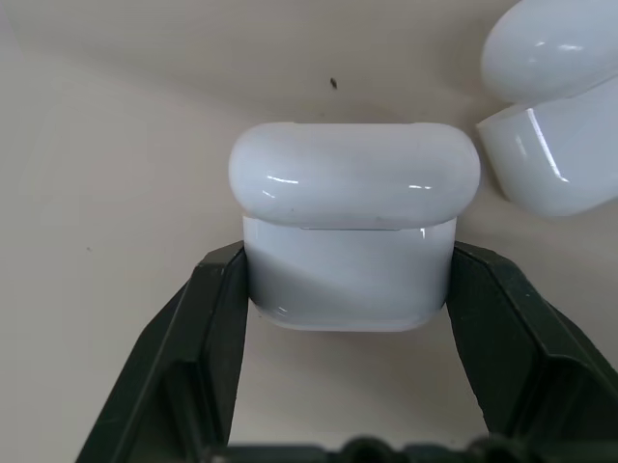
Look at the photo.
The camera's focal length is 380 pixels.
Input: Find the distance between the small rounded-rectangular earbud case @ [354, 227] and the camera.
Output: 3.1 in
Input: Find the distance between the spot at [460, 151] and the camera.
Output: 2.9 in
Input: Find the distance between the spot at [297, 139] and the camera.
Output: 2.9 in
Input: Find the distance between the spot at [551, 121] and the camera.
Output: 3.0 in
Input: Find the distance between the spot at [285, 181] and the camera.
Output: 2.9 in
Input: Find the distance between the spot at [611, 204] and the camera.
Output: 3.7 in
